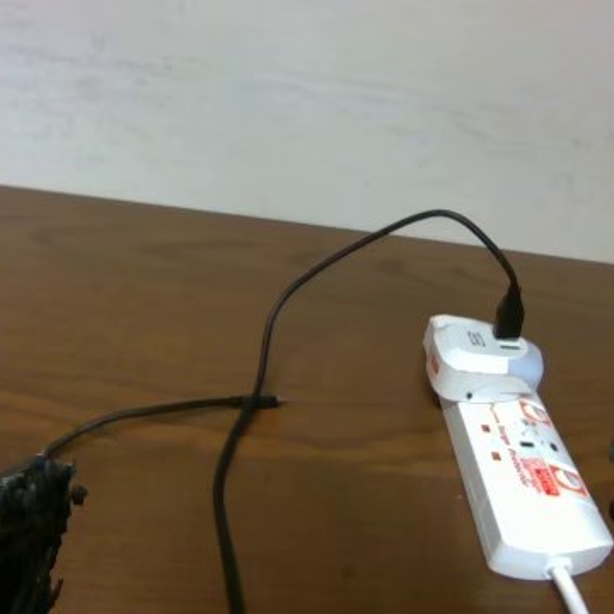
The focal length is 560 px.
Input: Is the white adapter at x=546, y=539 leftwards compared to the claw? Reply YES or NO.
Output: NO
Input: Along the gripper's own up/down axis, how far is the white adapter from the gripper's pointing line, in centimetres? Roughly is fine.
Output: 14 centimeters down
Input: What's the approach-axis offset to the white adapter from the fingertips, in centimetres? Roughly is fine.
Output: 12 centimeters
